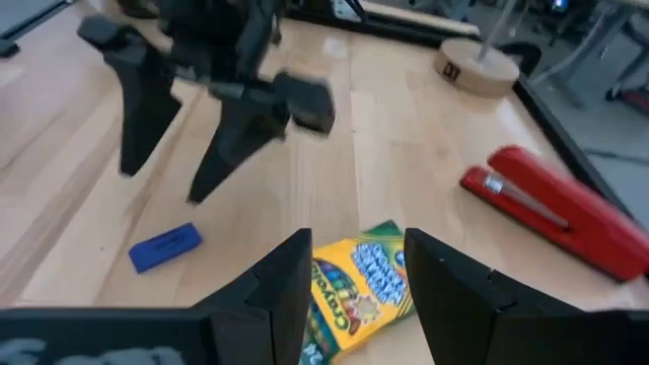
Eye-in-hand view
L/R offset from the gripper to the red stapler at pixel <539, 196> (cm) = 20 to the right
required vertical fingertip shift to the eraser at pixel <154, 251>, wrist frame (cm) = 8 down
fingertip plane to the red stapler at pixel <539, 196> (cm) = 21
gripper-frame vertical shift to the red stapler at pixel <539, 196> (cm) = 7 down
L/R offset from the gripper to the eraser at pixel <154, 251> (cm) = 14 to the left
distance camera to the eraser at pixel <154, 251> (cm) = 25
